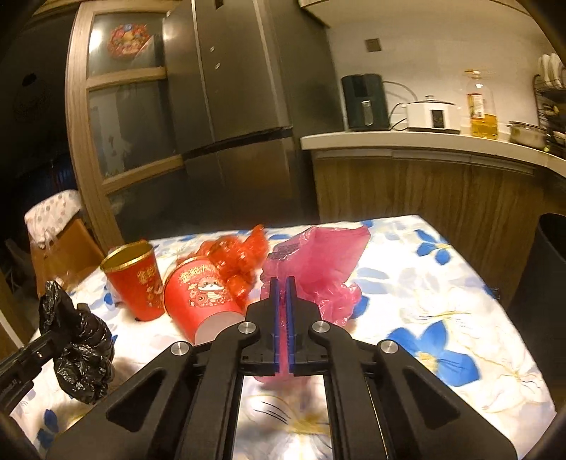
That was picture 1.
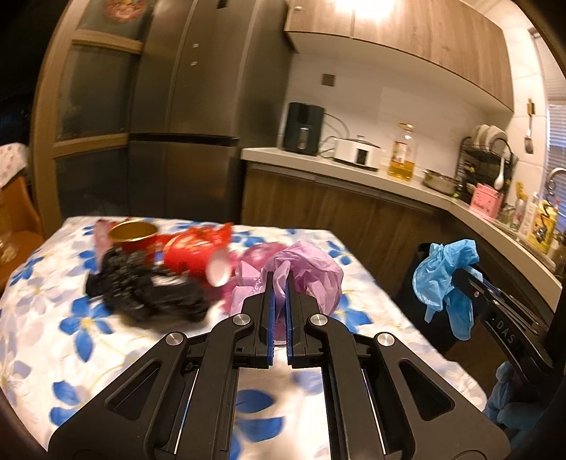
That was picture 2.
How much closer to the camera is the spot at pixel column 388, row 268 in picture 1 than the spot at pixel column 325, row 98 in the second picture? 974 mm
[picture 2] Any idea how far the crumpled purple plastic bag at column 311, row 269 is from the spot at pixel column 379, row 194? roughly 852 mm
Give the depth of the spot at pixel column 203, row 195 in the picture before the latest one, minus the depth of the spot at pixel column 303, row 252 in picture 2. 1013 mm
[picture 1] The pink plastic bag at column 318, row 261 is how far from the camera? roughly 141 mm
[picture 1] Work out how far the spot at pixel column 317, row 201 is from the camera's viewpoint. roughly 922 mm
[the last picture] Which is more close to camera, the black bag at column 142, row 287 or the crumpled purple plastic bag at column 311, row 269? the crumpled purple plastic bag
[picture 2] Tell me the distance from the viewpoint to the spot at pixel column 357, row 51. roughly 915 mm
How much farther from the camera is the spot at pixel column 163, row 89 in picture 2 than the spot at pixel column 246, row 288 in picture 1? 554 mm
